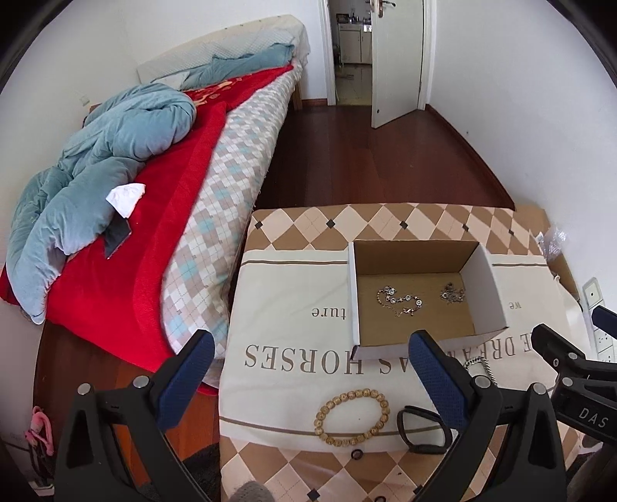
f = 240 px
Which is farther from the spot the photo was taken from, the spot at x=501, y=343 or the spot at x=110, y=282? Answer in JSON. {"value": "spot at x=110, y=282"}
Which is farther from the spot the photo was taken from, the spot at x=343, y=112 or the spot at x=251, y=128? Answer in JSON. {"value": "spot at x=343, y=112"}
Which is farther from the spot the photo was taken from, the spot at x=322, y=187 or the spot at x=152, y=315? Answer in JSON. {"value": "spot at x=322, y=187"}
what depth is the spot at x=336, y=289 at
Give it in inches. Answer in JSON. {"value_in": 12.3}
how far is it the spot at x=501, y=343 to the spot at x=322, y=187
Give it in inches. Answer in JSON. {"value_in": 40.7}
